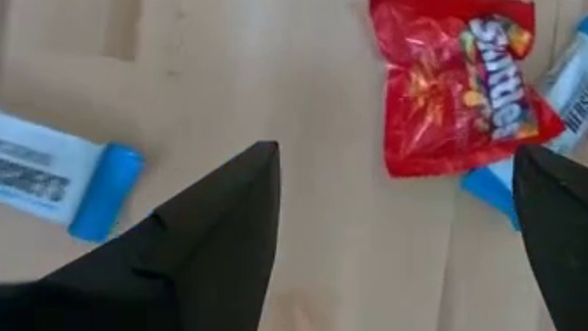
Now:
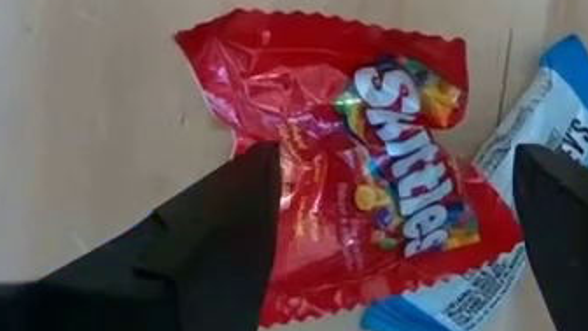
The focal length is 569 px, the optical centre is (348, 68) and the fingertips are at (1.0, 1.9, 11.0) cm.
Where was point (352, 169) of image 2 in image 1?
[463, 81]
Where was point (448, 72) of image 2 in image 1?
[524, 22]
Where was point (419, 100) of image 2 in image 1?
[506, 38]
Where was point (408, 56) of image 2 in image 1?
[500, 13]
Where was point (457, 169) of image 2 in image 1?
[526, 83]
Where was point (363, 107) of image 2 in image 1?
[474, 40]
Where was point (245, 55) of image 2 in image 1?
[405, 11]
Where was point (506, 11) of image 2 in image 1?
out of view
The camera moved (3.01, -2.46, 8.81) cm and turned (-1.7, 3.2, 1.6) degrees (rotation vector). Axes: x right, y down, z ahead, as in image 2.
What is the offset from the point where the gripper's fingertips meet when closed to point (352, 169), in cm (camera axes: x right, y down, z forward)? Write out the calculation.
In image 1: (463, 81)
Lens distortion: small
Corrected for the turn = (463, 81) rotated by (1.7, -3.2, -1.6) degrees = (430, 61)
Disparity in y = 61 - 169 = -108 px
Pixels from centre = 61 - 68 = -7 px
Depth = (focal length * move down - pixels from centre * move ahead) / disparity = (569 * (-2.46) - (-7) * 8.81) / (-108) = (-1399.74 - (-61.67)) / (-108) = -1338.07 / (-108) = 12.4 cm
Right of the camera = (x - centre x) * depth / focal length = (352 - 348) * 12.4 / 569 = 0.1 cm
Down from the camera = (y - centre y) * depth / focal length = (169 - 68) * 12.4 / 569 = 2.2 cm
Offset = (right, down, depth) - fingertips = (0.1, 2.2, 12.4) - (1.0, 1.9, 11.0) = (-0.9, 0.3, 1.4) cm
Between the fingers? maybe
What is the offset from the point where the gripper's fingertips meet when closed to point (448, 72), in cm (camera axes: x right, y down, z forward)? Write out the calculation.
In image 1: (524, 22)
Lens distortion: small
Corrected for the turn = (524, 22) rotated by (1.7, -3.2, -1.6) degrees = (489, 1)
Disparity in y = 1 - 72 = -71 px
Pixels from centre = 1 - 68 = -67 px
Depth = (focal length * move down - pixels from centre * move ahead) / disparity = (569 * (-2.46) - (-67) * 8.81) / (-71) = (-1399.74 - (-590.27)) / (-71) = -809.47 / (-71) = 11.4 cm
Right of the camera = (x - centre x) * depth / focal length = (448 - 348) * 11.4 / 569 = 2.0 cm
Down from the camera = (y - centre y) * depth / focal length = (72 - 68) * 11.4 / 569 = 0.1 cm
Offset = (right, down, depth) - fingertips = (2.0, 0.1, 11.4) - (1.0, 1.9, 11.0) = (1.0, -1.8, 0.4) cm
Between the fingers? maybe
